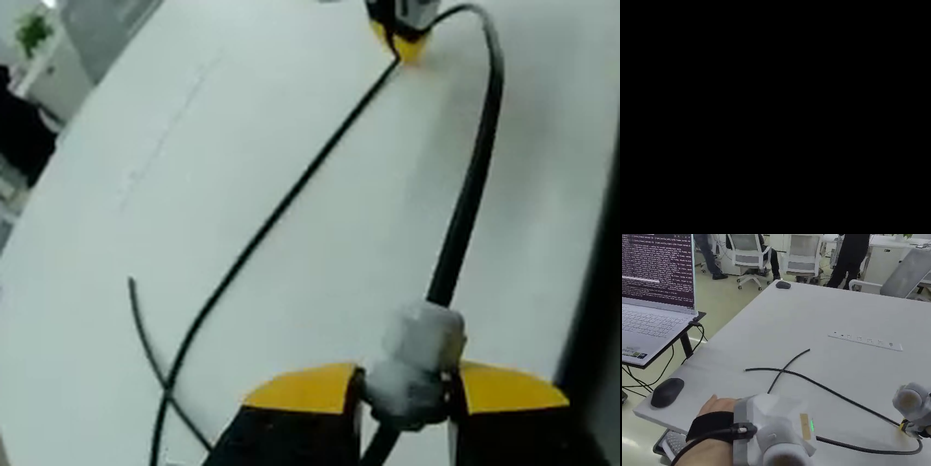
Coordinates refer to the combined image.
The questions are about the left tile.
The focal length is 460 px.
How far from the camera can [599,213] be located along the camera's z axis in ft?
0.756

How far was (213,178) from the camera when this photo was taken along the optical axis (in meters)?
0.500

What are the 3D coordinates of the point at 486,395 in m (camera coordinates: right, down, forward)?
(0.037, 0.038, 0.094)

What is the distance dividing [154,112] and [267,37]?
0.245 meters

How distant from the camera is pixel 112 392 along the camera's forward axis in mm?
446

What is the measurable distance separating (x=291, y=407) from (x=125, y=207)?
1.901ft

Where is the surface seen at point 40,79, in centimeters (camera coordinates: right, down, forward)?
(-191.9, -93.0, 268.0)

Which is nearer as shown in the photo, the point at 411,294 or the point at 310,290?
the point at 411,294

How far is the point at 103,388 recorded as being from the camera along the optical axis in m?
0.459

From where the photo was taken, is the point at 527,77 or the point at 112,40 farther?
the point at 112,40

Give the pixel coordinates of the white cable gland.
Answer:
(417,353)

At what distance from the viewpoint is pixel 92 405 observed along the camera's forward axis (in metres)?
0.460

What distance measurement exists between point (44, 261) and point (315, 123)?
0.612 metres

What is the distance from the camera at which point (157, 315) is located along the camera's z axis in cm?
44.9

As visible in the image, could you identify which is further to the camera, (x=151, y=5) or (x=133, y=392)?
(x=151, y=5)

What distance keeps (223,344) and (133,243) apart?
0.238 metres

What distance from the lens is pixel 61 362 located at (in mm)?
547

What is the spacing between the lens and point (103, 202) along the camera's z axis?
2.203ft
